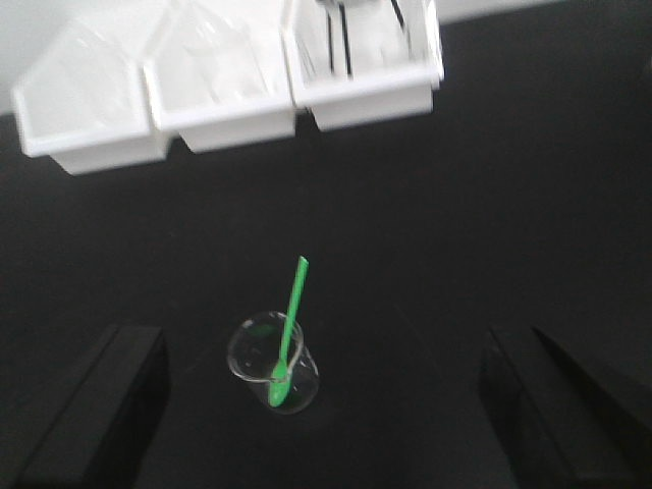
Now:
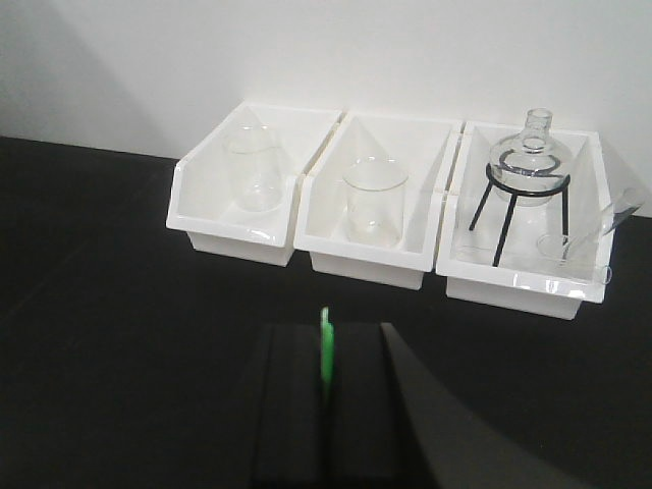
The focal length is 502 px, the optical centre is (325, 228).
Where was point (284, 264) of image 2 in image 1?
[163, 158]
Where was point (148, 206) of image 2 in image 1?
[13, 156]
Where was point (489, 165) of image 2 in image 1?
out of view
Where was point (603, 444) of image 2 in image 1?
[474, 193]
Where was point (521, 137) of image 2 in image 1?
out of view
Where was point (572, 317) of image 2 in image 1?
[430, 109]
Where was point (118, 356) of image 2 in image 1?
[20, 285]
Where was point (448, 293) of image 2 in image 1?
[321, 128]
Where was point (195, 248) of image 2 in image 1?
[70, 173]
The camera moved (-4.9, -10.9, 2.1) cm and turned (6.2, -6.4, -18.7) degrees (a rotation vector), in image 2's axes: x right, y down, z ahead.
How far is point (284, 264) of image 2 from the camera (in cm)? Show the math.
Same point in image 1: (163, 158)
Lens distortion: small
Without the rotation = (163, 158) rotated by (-6.2, 6.4, 18.7) degrees = (245, 176)
Shift in y = 176 - 264 = -88 px
Pixels from centre = 176 - 228 = -52 px
Depth = (focal length * move down - pixels from centre * move ahead) / shift = (502 * (-10.9) - (-52) * 2.1) / (-88) = (-5471.8 - (-109.2)) / (-88) = -5362.6 / (-88) = 60.9 cm
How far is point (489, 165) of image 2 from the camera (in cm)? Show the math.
Same point in image 1: out of view, so can't triangulate
Depth: about 53.0 cm
